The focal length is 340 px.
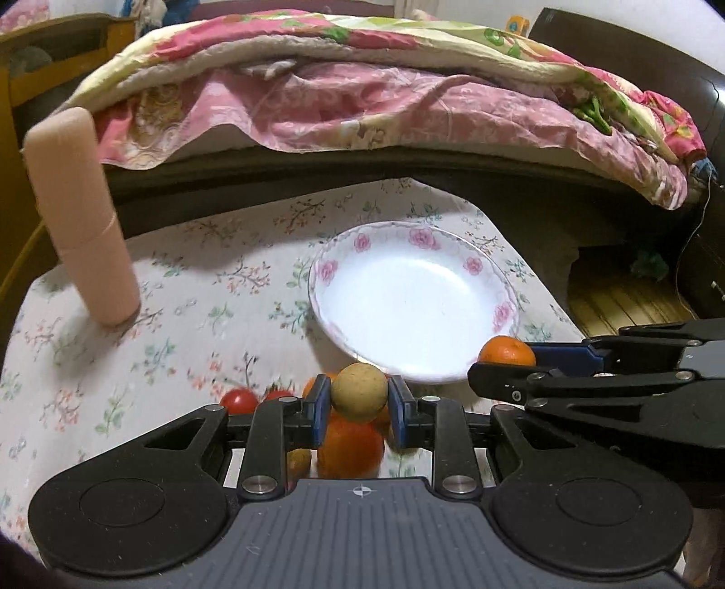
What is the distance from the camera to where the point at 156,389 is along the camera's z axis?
0.226m

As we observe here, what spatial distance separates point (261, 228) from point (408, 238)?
0.165 m

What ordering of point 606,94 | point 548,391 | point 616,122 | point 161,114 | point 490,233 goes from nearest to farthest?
1. point 548,391
2. point 161,114
3. point 490,233
4. point 606,94
5. point 616,122

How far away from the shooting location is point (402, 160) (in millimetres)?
392

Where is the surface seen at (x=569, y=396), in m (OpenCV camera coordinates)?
(0.075, 0.032, 0.102)

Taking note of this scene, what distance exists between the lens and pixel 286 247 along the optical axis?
355 millimetres

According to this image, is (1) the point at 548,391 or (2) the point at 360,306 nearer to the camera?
(1) the point at 548,391

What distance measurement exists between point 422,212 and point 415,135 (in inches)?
3.93

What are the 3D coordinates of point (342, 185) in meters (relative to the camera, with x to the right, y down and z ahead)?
(-0.022, -0.141, 0.379)

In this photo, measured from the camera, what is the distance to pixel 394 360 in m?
0.266

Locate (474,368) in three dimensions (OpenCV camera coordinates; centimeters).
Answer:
(5.9, 3.2, 16.6)

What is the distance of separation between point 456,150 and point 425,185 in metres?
0.080

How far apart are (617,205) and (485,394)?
0.773 metres

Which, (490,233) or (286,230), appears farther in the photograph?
(490,233)

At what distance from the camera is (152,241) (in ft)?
1.062

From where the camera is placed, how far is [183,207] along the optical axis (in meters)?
0.326

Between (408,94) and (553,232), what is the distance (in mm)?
430

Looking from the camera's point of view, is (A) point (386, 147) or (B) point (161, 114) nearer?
(B) point (161, 114)

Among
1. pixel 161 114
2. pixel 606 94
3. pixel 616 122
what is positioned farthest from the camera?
pixel 616 122

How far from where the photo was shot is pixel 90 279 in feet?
0.695

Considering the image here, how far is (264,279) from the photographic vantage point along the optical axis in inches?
12.63

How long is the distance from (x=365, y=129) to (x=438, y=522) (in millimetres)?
352

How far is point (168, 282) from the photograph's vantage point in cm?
30.2
